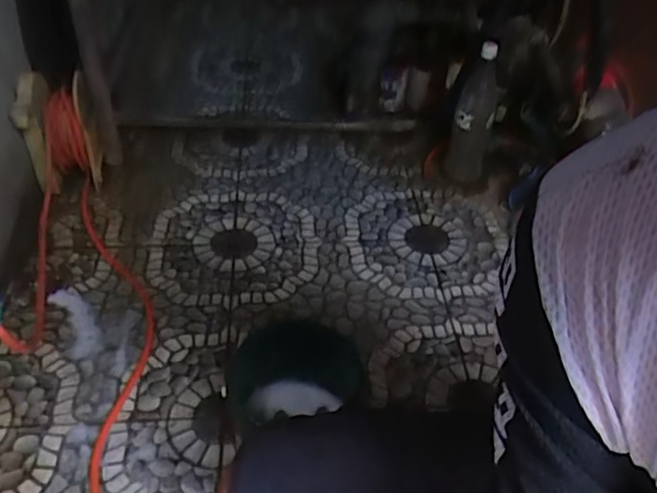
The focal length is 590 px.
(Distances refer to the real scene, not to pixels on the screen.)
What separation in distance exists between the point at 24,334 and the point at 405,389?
0.652m

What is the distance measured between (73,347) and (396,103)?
98.2 centimetres

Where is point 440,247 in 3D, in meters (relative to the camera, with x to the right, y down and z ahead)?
(0.227, 0.002, 1.188)

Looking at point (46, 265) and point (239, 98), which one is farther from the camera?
point (239, 98)

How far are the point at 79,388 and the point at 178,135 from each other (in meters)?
0.703

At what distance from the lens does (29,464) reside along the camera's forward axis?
32.62 inches

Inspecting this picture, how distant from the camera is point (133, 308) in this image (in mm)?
1045

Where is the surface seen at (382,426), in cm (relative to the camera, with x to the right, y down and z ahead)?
(5.1, 17.1, 55.6)

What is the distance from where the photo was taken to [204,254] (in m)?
1.162

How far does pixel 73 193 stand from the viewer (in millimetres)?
1299

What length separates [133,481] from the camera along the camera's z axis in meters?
0.821

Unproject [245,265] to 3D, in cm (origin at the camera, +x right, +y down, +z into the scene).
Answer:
(-16.2, 3.7, 115.1)

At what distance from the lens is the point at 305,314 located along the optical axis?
3.436 feet

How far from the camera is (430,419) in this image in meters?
0.545

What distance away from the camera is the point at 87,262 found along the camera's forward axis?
1132 mm

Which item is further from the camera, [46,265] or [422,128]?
[422,128]

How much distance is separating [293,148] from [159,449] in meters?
0.800

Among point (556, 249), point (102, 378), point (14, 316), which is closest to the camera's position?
point (556, 249)

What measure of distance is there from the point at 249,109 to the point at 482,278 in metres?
0.796

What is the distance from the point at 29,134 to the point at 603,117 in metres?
1.141

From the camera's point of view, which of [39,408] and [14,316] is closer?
[39,408]

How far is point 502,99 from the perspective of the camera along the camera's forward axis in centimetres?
144.7

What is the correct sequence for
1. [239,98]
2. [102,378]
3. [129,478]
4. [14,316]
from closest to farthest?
1. [129,478]
2. [102,378]
3. [14,316]
4. [239,98]
